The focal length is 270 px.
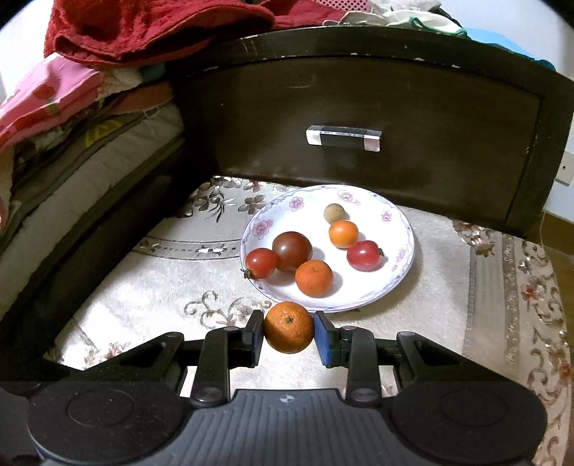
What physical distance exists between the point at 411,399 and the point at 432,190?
0.30 meters

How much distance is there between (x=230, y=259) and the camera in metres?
0.31

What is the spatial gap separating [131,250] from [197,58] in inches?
11.57

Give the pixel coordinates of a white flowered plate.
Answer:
(362, 293)

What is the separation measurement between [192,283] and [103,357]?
142 mm

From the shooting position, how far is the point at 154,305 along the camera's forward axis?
0.27m

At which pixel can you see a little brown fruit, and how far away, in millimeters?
(335, 213), 302 millimeters

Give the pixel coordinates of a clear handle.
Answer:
(343, 138)

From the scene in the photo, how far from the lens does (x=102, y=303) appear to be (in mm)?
282

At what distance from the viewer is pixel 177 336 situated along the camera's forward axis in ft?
0.28

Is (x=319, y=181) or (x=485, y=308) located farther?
(x=319, y=181)

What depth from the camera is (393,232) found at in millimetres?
272

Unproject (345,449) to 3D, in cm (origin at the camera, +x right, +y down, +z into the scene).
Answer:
(1.1, 3.7, 3.9)

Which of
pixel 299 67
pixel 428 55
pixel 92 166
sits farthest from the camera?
pixel 92 166

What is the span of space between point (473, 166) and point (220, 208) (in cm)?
34.4

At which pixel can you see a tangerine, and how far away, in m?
(288, 326), 0.129 m

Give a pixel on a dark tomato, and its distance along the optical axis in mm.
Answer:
(291, 250), 253 mm

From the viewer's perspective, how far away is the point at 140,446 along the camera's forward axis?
1.37 inches

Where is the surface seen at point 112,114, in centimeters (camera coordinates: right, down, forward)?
(-25.9, -20.3, 28.9)

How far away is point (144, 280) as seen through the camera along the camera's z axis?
303 millimetres

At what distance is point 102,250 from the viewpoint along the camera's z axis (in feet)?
1.02
